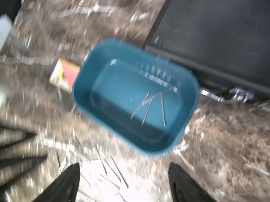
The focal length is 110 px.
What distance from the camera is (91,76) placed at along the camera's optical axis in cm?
28.3

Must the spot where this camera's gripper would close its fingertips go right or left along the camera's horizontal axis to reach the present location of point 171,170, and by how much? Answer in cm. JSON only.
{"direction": "right", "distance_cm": 3.8}

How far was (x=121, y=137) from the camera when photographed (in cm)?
21.1

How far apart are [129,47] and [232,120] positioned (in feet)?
0.833

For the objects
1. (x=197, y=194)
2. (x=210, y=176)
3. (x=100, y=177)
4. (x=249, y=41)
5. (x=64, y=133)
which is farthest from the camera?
(x=64, y=133)

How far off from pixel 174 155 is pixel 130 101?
15.0 cm

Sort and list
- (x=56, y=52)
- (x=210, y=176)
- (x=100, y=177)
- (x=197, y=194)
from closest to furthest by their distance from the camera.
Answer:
(x=197, y=194)
(x=210, y=176)
(x=100, y=177)
(x=56, y=52)

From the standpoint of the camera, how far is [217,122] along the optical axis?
25.7 cm

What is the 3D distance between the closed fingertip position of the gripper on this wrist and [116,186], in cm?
21.4

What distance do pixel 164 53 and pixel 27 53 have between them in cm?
47.2

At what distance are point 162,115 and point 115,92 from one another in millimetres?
128

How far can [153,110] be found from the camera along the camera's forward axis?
0.901 feet

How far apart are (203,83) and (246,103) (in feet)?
0.295

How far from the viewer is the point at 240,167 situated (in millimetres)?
238

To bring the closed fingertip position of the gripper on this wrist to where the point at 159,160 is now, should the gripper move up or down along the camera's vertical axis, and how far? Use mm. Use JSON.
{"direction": "down", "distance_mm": 70}

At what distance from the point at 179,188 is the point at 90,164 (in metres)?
0.259

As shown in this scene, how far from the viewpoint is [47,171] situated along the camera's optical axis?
0.934 ft

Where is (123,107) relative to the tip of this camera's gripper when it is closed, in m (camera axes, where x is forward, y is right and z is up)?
(0.192, -0.020, 0.037)

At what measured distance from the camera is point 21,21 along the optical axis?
406mm

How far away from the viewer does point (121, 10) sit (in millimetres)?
344

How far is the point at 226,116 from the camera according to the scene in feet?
0.843

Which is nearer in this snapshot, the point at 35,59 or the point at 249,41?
the point at 249,41

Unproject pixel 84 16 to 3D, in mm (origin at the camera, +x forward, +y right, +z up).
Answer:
(362, -168, 260)

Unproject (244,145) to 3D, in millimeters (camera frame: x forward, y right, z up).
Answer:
(244, 210, -81)

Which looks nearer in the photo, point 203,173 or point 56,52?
point 203,173

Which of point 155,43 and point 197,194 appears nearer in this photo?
point 197,194

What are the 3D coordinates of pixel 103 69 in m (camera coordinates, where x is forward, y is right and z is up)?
(0.308, -0.087, 0.081)
